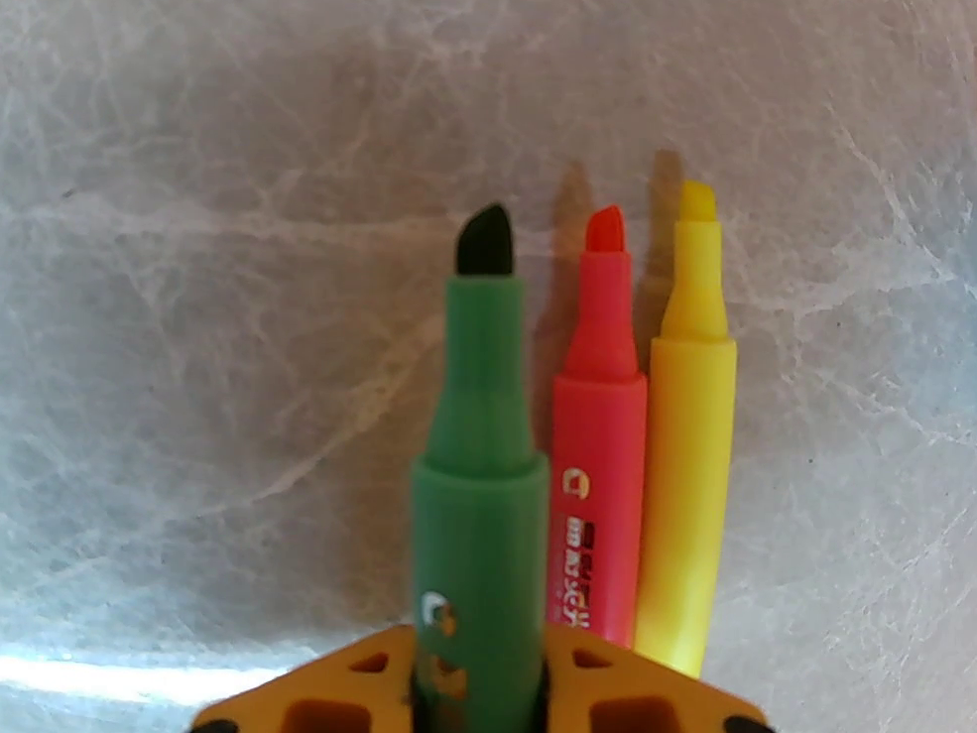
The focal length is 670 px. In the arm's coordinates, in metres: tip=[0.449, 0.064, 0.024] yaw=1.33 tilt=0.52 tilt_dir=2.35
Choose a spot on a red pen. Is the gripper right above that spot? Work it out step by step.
Red pen: at (599, 390)
Where the gripper would land: (479, 634)
Gap right in the picture: about 0.019 m
Gap up in the picture: about 0.036 m
Picture right, in the arm's axes = (cos(yaw), sin(yaw)) = (cos(1.33), sin(1.33)) = (0.238, 0.971)
Picture up, in the arm's axes = (-sin(yaw), cos(yaw)) = (-0.971, 0.238)
Move = gap right * picture right + gap up * picture up = 0.019 * (0.238, 0.971) + 0.036 * (-0.971, 0.238) = (-0.030, 0.027) m
Goal = tip + move = (0.449, 0.064) + (-0.030, 0.027) = (0.419, 0.091) m
Distance to move = sqrt((-0.030)^2 + 0.027^2) = 0.040 m
Lined up (within 0.02 m)? 0.040 >= 0.02, so no
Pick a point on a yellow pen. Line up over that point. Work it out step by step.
Yellow pen: at (691, 354)
Where the gripper would land: (479, 634)
Gap right in the picture: about 0.036 m
Gap up in the picture: about 0.040 m
Picture right, in the arm's axes = (cos(yaw), sin(yaw)) = (cos(1.33), sin(1.33)) = (0.238, 0.971)
Picture up, in the arm's axes = (-sin(yaw), cos(yaw)) = (-0.971, 0.238)
Move = gap right * picture right + gap up * picture up = 0.036 * (0.238, 0.971) + 0.040 * (-0.971, 0.238) = (-0.030, 0.044) m
Goal = tip + move = (0.449, 0.064) + (-0.030, 0.044) = (0.419, 0.108) m
Distance to move = sqrt((-0.030)^2 + 0.044^2) = 0.053 m
Lined up before moving (within 0.02 m)? 0.053 >= 0.02, so no
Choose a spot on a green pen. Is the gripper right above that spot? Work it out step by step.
Green pen: at (480, 478)
Where the gripper would land: (479, 634)
Gap right in the picture: about -0.008 m
Gap up in the picture: about 0.033 m
Picture right, in the arm's axes = (cos(yaw), sin(yaw)) = (cos(1.33), sin(1.33)) = (0.238, 0.971)
Picture up, in the arm's axes = (-sin(yaw), cos(yaw)) = (-0.971, 0.238)
Move = gap right * picture right + gap up * picture up = -0.008 * (0.238, 0.971) + 0.033 * (-0.971, 0.238) = (-0.034, 0.000) m
Goal = tip + move = (0.449, 0.064) + (-0.034, 0.000) = (0.415, 0.064) m
Distance to move = sqrt((-0.034)^2 + 0.000^2) = 0.034 m
Lined up (within 0.02 m)? 0.034 >= 0.02, so no
